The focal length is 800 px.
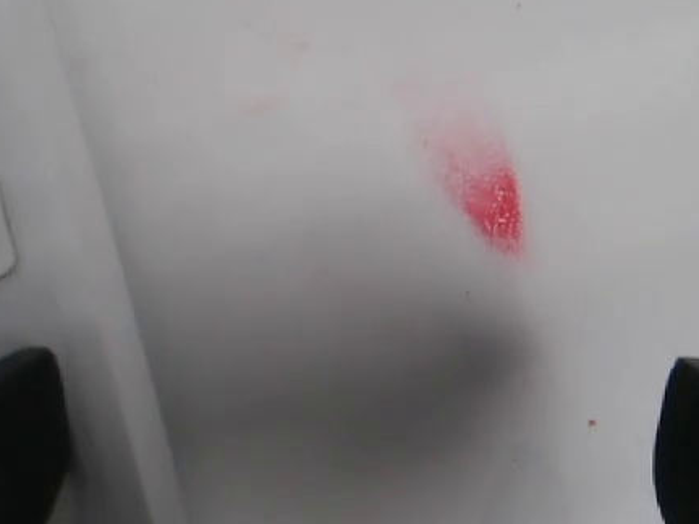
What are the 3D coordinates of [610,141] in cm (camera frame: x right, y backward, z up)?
(5.2, -16.0, 2.4)

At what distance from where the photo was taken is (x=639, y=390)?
156mm

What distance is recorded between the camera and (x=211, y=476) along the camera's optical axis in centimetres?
15.4

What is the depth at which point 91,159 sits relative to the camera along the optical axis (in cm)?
15.8

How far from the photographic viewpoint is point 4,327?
12.7cm

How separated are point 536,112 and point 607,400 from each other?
0.191 feet

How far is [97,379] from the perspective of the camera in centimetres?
12.9

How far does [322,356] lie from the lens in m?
0.156

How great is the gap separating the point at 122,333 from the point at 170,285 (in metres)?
0.013

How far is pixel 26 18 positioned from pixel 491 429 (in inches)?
4.82

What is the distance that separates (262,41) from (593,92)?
68 mm

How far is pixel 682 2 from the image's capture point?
6.37 inches

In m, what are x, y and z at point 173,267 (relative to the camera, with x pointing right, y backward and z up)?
(-0.034, -0.157, -0.001)

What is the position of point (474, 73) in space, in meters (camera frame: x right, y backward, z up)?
(0.025, -0.160, 0.038)

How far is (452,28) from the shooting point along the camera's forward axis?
0.161 meters

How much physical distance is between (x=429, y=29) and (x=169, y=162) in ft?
0.194

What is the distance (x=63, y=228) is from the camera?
130 millimetres
